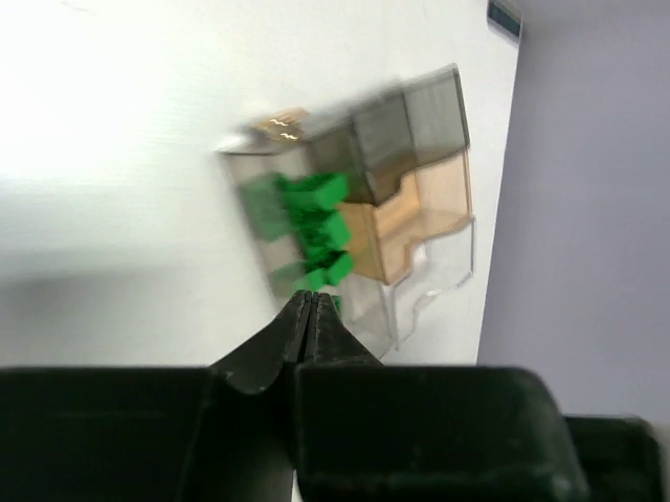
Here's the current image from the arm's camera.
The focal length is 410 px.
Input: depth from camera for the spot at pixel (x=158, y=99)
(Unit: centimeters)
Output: 26.8
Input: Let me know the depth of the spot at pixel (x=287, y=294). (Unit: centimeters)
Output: 37.1
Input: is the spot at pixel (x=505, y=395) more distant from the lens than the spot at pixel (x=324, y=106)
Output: Nope
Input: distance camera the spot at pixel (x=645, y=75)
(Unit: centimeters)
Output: 55.8
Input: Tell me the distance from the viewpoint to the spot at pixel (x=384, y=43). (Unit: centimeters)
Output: 40.4
